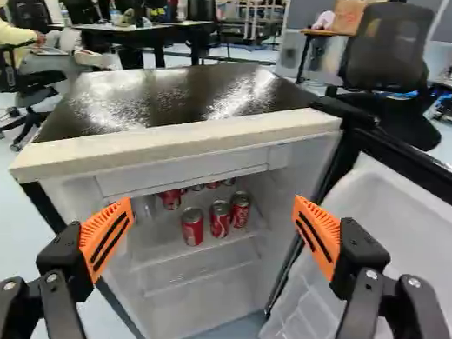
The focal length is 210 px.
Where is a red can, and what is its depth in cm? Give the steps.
Position in the image: (220, 207)
Opposite edges: (220, 200), (220, 237)
Size in pixels = 237 - 200 = 37 px
Physical size ≈ 10.3 cm
Depth = focal length × physical size / size in pixels = 210 × 10.3 / 37 = 58.5 cm
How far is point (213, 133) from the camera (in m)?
0.278
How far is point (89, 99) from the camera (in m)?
0.369
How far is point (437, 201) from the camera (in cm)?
22.7
